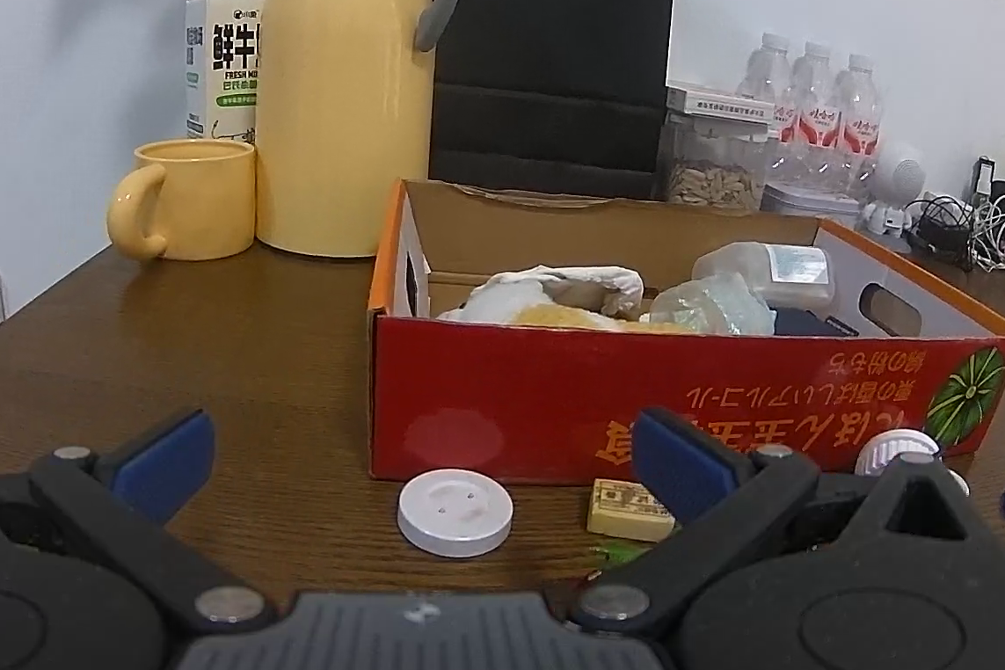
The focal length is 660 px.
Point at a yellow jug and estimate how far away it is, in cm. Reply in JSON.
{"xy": [352, 26], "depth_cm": 44.5}
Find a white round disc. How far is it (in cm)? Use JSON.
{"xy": [455, 514], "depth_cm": 21.6}
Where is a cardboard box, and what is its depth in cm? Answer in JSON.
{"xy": [508, 403], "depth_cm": 23.1}
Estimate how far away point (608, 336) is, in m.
0.221
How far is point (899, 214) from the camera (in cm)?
67.5
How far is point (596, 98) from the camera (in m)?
0.596
